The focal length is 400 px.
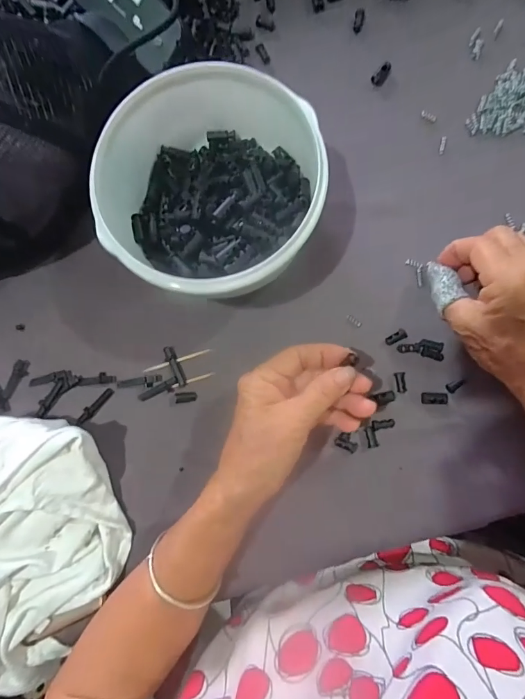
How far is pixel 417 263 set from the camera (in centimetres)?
32.8

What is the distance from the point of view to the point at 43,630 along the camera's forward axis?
1.014 ft

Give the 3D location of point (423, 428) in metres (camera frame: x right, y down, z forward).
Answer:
(0.128, 0.063, 0.315)

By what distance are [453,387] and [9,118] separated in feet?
1.199

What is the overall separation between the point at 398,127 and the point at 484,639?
0.374 meters

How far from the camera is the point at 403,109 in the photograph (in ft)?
1.128

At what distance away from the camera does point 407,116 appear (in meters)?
0.343

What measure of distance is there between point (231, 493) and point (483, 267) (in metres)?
0.229

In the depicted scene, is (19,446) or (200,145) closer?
(19,446)

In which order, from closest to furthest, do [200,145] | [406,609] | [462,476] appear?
1. [406,609]
2. [462,476]
3. [200,145]

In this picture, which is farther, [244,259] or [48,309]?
[48,309]

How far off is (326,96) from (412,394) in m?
0.270

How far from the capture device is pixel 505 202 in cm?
32.7

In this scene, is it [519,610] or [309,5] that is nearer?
[519,610]

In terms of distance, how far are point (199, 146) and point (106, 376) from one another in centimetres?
21.4

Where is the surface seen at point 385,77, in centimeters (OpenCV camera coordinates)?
(10.6, -23.5, 34.2)

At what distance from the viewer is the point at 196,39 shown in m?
0.351

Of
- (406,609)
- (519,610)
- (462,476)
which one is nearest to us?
(519,610)

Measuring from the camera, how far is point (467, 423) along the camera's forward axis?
31.0 centimetres

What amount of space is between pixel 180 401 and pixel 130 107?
0.722ft

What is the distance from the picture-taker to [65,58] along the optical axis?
29.9 cm

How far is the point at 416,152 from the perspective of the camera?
33.8cm

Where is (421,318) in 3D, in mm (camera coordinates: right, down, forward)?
(130, -25, 325)
